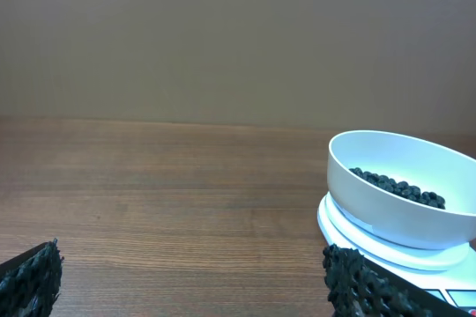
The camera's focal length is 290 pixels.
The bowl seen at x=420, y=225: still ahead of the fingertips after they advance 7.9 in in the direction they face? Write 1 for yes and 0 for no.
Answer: 0
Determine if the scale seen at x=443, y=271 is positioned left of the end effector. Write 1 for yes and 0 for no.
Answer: 0
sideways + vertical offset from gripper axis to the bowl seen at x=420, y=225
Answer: The alignment correction needed for the bowl seen at x=420, y=225 in the tool frame is 19.2 cm right and 8.9 cm down.
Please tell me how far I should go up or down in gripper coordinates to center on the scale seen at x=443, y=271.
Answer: In the tool frame, the vertical correction needed to align with the scale seen at x=443, y=271 is 14.7 cm down.
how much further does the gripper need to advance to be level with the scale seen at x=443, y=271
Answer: Around 12.9 cm forward.
